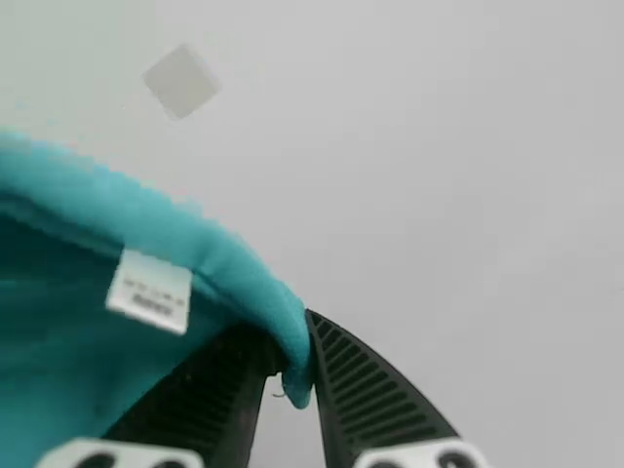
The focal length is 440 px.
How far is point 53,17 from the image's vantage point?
0.460 meters

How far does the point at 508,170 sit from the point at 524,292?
14.2cm

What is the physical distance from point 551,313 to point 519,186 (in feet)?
0.495

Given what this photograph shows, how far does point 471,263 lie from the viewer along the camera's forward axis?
50.5 centimetres

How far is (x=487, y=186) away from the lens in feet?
1.634

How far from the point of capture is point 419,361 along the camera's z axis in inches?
20.29

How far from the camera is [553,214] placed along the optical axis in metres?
0.499

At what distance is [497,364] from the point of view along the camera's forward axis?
1.685 ft

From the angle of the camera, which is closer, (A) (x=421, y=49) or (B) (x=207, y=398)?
(B) (x=207, y=398)

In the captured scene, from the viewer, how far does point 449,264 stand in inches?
19.91

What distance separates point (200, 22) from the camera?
0.479 metres

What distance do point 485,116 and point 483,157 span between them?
45 millimetres

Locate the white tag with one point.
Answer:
(149, 291)

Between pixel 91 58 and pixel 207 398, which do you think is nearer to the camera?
pixel 207 398

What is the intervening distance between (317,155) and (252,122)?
8.1 centimetres

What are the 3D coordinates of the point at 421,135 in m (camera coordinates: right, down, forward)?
(0.112, -0.112, 0.494)

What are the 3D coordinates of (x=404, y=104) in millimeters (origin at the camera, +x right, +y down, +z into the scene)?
(92, -145, 492)
